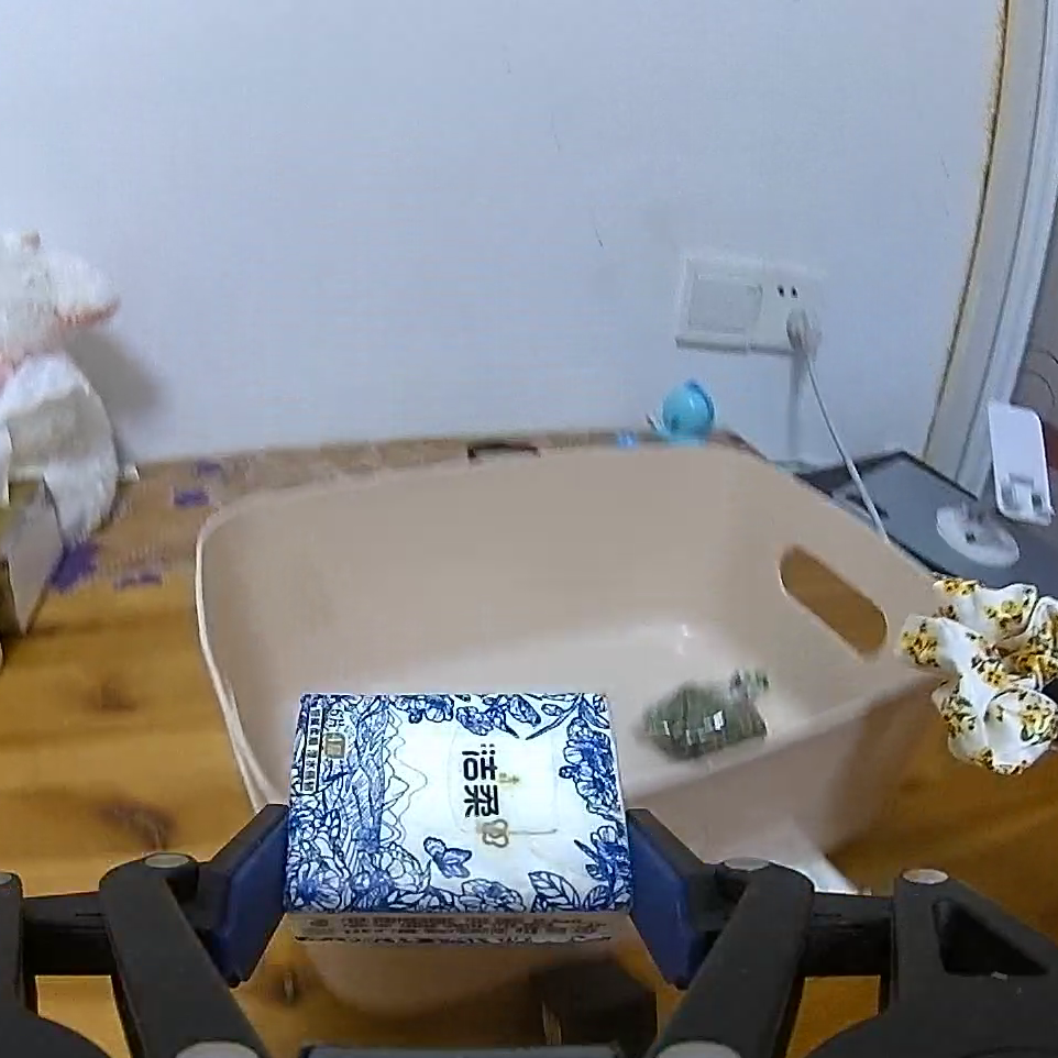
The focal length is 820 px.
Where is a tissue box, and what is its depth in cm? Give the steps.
Location: (437, 815)
Opposite edges: (288, 819), (623, 817)
Apparent size = √((623 − 288)² + (819 − 817)²) = 335 px
Physical size ≈ 5.7 cm
Distance from the camera = focal length × physical size ÷ apparent size = 820 × 5.7 ÷ 335 = 14.0 cm
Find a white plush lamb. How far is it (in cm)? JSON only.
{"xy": [9, 404], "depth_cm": 45.0}
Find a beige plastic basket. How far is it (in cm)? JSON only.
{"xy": [645, 572], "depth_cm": 44.3}
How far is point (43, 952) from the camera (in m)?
0.086
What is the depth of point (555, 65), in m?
0.534
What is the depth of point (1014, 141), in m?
0.632
